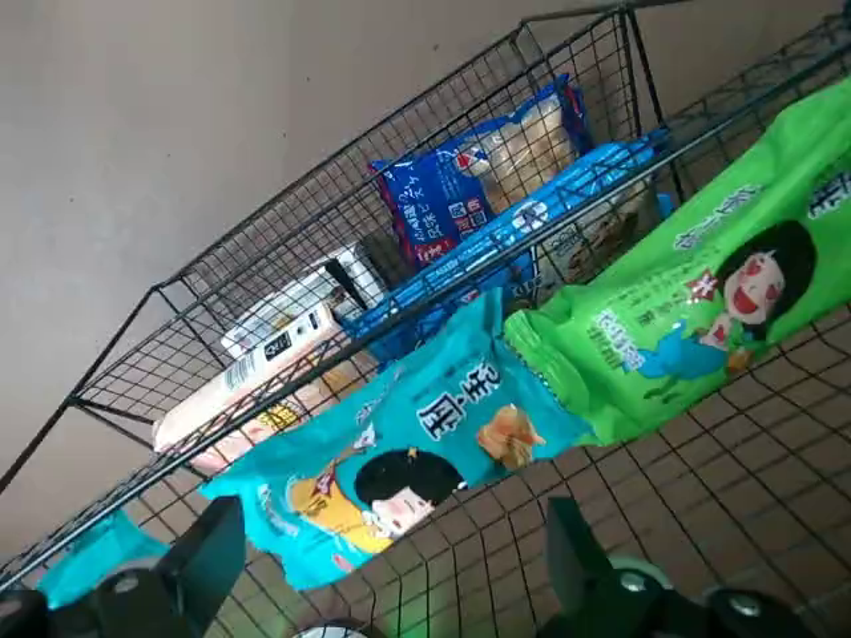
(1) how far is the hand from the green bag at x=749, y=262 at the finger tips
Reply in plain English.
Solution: Straight-line range from the fingertips to the green bag: 11.7 cm.
